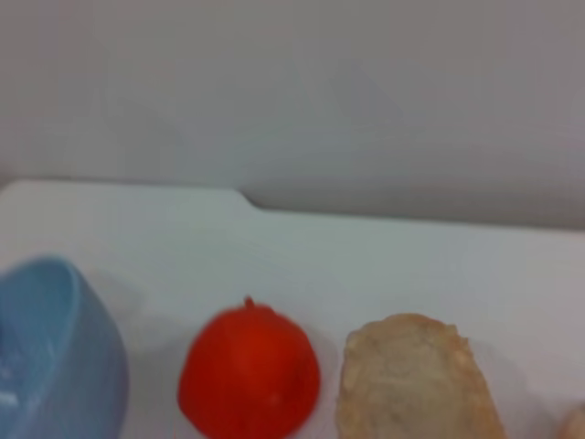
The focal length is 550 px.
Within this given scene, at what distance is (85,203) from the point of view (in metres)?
0.64

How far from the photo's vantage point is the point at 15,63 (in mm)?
539

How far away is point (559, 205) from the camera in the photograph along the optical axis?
0.38m

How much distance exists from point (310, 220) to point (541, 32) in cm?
22.8

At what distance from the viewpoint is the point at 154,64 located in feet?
1.48

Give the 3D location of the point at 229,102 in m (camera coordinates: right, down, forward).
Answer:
(-0.054, -0.093, 0.439)

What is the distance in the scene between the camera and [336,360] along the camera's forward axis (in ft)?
1.19

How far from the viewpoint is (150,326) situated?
449 millimetres

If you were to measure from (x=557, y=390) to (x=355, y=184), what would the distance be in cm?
21.1

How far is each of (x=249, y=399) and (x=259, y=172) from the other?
226mm

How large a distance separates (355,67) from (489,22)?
0.288 feet

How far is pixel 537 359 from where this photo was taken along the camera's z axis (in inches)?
12.53

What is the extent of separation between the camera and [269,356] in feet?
1.09

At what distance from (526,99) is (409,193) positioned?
12.3 cm

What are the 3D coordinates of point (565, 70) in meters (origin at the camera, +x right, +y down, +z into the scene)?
(0.145, -0.082, 0.305)

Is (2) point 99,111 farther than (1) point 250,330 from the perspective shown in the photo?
Yes

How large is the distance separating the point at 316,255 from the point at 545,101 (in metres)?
0.19

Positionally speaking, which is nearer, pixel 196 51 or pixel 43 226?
pixel 196 51

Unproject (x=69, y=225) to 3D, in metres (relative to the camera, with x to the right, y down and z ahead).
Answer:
(-0.255, 0.005, 0.620)

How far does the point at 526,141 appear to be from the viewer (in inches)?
13.79
